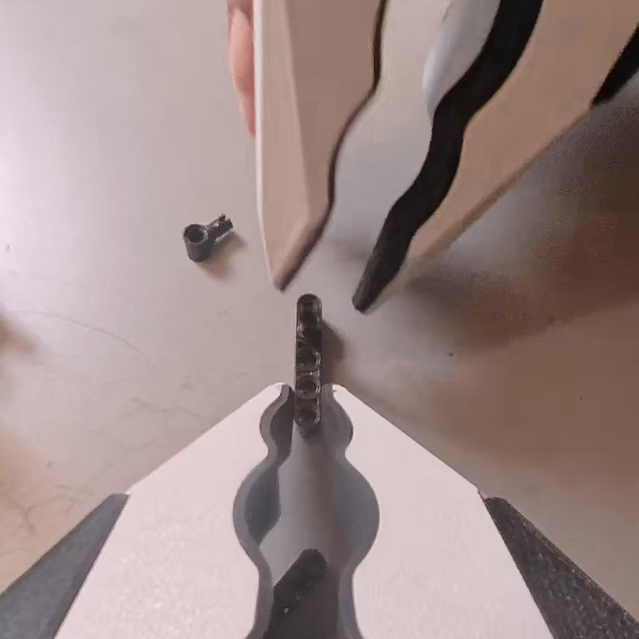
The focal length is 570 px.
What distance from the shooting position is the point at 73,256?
6.97 inches

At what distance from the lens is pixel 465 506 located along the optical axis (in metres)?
0.090

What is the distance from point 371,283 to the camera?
146 millimetres

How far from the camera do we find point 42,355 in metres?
0.161

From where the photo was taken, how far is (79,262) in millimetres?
176

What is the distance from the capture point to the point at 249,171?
0.197 m

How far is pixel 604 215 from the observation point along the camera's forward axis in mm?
199

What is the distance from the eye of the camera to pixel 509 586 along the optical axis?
74 mm

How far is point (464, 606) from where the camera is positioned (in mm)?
70

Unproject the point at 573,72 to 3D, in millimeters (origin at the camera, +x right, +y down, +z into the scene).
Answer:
(48, -44, 123)
